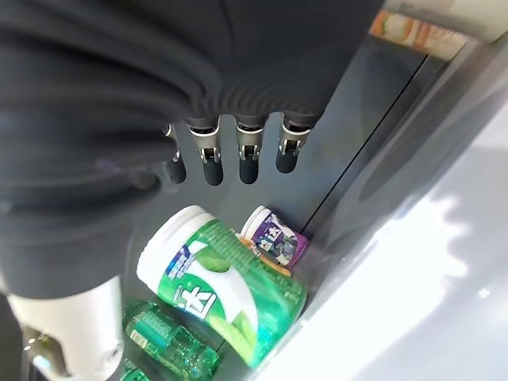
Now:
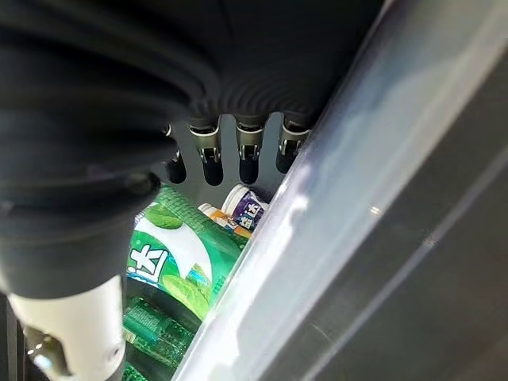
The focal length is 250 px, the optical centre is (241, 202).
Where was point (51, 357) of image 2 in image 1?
on the gripper
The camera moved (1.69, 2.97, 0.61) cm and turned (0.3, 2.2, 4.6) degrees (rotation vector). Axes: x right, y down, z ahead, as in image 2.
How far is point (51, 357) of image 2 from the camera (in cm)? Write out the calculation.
Same point in image 1: it moves with the camera, so can't triangulate
Depth by eye ≈ 6.2 cm
